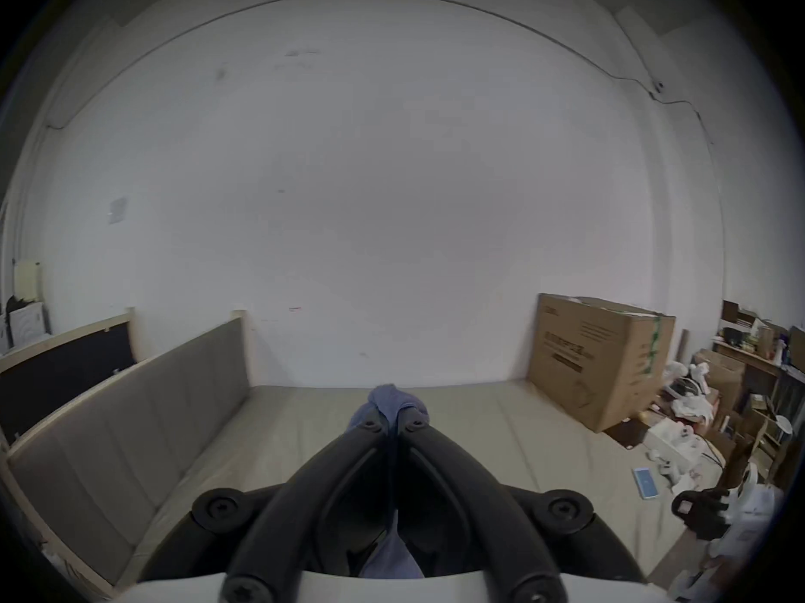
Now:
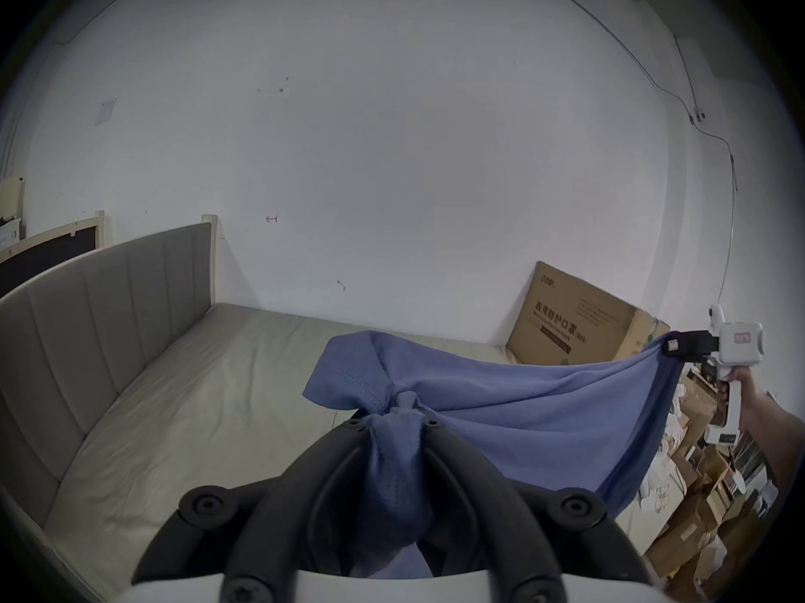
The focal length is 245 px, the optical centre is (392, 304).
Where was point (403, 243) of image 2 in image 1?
[412, 309]
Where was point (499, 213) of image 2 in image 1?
[492, 262]
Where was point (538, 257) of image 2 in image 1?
[539, 289]
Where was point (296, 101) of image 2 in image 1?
[294, 199]
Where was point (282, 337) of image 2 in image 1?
[322, 410]
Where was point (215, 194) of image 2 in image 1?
[239, 290]
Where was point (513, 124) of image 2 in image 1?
[487, 175]
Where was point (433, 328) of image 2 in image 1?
[454, 378]
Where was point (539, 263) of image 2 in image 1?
[540, 295]
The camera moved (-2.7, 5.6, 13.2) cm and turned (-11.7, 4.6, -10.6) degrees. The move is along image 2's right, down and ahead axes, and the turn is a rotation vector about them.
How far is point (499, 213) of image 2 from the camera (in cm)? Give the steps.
Same point in image 1: (492, 262)
Lens distortion: too large to triangulate
Estimated depth ≈ 100.0 cm
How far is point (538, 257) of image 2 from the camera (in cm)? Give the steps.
Same point in image 1: (539, 289)
Lens distortion: too large to triangulate
Estimated depth ≈ 111.1 cm
